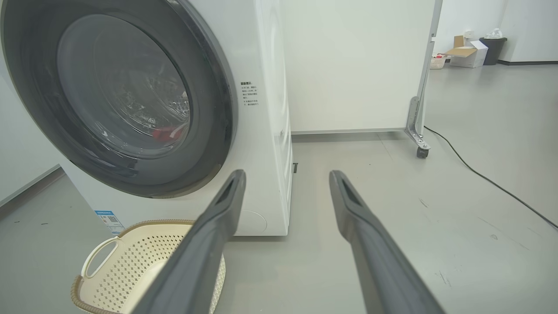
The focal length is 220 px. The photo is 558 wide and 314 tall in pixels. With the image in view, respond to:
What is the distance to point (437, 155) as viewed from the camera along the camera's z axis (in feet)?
2.93

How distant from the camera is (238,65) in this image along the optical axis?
1.182ft

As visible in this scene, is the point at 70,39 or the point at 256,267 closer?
the point at 70,39

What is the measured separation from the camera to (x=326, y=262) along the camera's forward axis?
54.6cm

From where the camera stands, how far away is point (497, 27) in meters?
2.08

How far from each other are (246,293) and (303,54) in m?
0.89

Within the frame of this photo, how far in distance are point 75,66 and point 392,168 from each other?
3.267 feet

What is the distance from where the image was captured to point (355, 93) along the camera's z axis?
94.9cm

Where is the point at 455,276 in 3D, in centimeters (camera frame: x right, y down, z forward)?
(41.0, 23.5, 47.4)

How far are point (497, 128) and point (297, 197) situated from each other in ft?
3.71

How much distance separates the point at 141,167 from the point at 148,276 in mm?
294

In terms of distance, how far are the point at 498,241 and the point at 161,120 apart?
905 mm

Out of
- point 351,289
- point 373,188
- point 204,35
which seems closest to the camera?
point 204,35

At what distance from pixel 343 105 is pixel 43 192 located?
4.929 ft

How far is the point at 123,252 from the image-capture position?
0.51 metres

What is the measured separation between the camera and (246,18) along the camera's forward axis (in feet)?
1.06

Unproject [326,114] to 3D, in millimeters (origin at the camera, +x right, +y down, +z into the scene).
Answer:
(232, -284, 1009)

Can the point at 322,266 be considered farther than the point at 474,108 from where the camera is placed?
No

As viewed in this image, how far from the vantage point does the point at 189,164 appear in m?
0.45

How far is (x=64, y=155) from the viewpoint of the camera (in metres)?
0.46

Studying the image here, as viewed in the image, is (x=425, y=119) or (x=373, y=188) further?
(x=425, y=119)

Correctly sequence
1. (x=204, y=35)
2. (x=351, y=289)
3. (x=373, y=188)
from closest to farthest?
(x=204, y=35) → (x=351, y=289) → (x=373, y=188)

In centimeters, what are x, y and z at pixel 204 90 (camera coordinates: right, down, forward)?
(-12.6, -14.6, 36.8)
